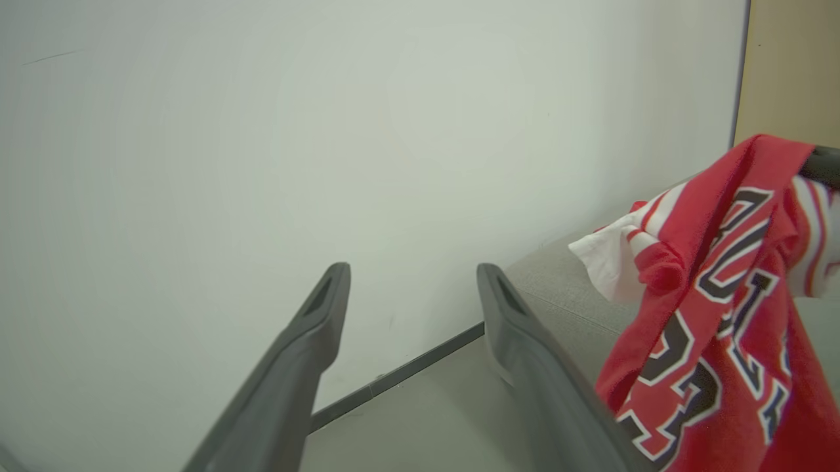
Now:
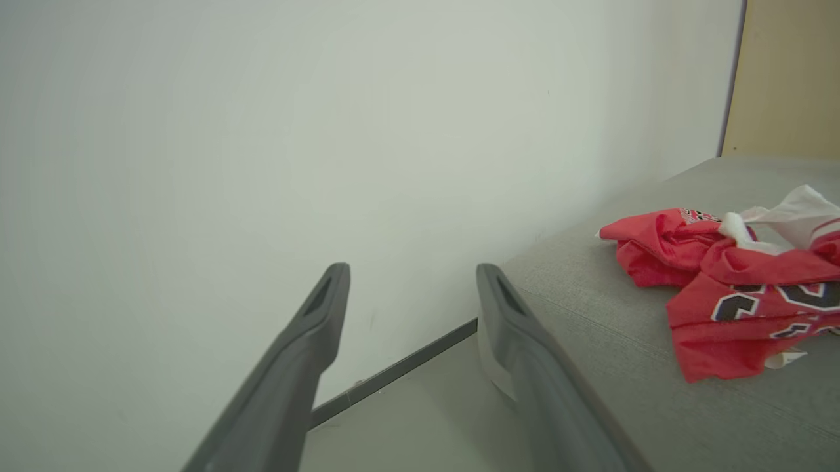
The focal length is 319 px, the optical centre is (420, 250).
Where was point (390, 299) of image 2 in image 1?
[407, 301]
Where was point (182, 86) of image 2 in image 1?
[236, 127]
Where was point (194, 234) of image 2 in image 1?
[244, 246]
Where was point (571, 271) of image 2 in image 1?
[562, 274]
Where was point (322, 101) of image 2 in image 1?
[347, 133]
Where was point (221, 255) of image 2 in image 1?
[265, 264]
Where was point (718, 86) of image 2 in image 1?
[721, 94]
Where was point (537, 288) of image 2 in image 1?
[532, 289]
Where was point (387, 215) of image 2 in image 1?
[403, 227]
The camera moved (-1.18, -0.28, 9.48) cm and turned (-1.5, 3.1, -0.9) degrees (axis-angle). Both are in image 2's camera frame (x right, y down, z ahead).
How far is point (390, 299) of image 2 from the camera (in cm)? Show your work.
In image 1: (407, 301)
Lens distortion: small
Corrected for the turn = (407, 301) rotated by (1.5, -3.1, 0.9) degrees = (389, 292)
Shift in y = 292 - 299 = -7 px, too small to triangulate
Depth: about 76.5 cm
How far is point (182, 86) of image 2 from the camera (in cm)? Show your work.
In image 1: (236, 127)
Lens distortion: too large to triangulate
Depth: about 46.2 cm
